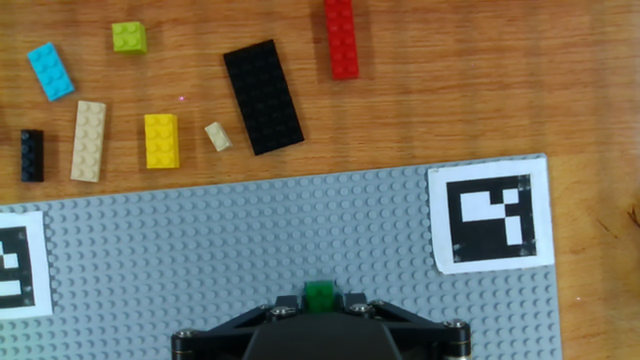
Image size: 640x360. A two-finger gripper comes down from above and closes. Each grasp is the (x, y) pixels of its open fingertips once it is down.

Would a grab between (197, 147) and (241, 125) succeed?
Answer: Yes

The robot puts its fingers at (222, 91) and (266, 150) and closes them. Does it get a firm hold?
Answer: No

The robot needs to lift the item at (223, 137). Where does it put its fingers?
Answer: [[198, 150], [241, 124]]

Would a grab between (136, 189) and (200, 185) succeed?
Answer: No

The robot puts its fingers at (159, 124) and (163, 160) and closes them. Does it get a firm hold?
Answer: No

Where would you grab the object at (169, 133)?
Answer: [[132, 143], [197, 140]]

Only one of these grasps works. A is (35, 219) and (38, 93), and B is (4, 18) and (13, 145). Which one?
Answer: A

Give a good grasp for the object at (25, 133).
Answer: [[11, 156], [58, 156]]

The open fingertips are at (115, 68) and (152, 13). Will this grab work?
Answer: Yes

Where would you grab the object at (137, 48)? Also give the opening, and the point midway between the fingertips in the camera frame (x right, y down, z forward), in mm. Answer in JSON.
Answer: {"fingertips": [[101, 41], [164, 40]], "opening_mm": 38, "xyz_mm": [-116, -89, 276]}

